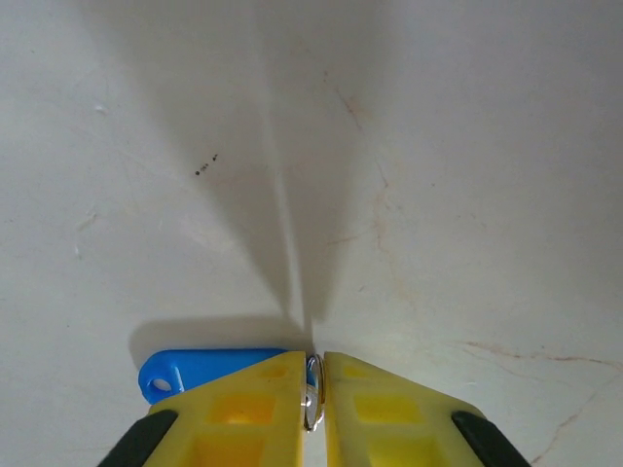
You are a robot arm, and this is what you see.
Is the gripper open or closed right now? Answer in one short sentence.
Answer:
The gripper is closed, with its fingertips nearly touching.
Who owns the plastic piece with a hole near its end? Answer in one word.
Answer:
Unknown
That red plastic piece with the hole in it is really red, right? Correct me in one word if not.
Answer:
Blue
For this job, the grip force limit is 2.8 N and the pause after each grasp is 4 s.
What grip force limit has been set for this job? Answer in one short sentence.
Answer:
The grip force limit is 2.8 N.
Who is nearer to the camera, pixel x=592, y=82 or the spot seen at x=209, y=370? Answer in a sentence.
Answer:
Pixel x=592, y=82 and the spot seen at x=209, y=370 differ in depth, and the closer of them is pixel x=592, y=82.
